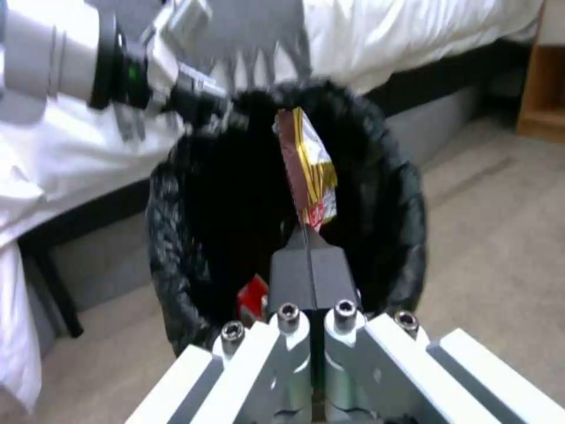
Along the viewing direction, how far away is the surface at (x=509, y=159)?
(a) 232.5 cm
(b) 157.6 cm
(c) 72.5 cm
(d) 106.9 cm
d

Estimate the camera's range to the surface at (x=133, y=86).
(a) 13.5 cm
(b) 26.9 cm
b

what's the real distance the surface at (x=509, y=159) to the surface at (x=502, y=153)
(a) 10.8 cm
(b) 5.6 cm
b

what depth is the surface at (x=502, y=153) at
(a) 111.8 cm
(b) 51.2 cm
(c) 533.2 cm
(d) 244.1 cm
a

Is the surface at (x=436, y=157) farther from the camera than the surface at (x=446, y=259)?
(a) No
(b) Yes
b

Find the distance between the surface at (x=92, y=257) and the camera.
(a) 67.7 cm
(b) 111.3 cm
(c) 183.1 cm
a

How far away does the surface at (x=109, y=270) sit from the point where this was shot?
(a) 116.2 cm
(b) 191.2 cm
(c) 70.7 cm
c

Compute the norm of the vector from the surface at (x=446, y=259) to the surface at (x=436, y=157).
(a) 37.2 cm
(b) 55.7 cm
b

